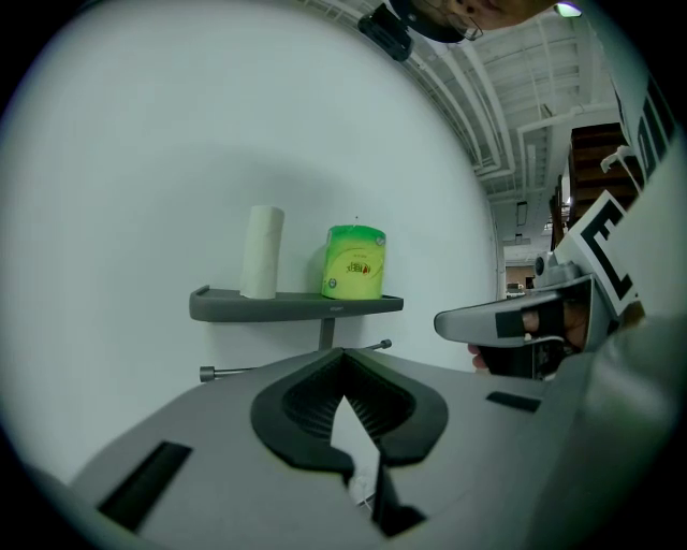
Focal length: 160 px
Q1. For the log: distance between the surface at <436, 233> and the surface at <316, 162>? Report lengths in cm. Roughly is fine.
A1. 49 cm

Q2. Which is at less depth: the surface at <395, 145> or the surface at <316, 162>?
A2. The surface at <316, 162>

Q3. distance camera the surface at <494, 272>
Report lengths in cm. Roughly is fine.
A3. 160 cm

Q4. Estimate depth: the surface at <417, 225>. Report lengths in cm. Roughly is fine.
A4. 47 cm

Q5. Estimate depth: the surface at <388, 221>. Report lengths in cm. Roughly is fine.
A5. 38 cm

Q6. The surface at <417, 225> and the surface at <388, 221>: distance? Report lengths in cm. Roughly is fine.
A6. 15 cm

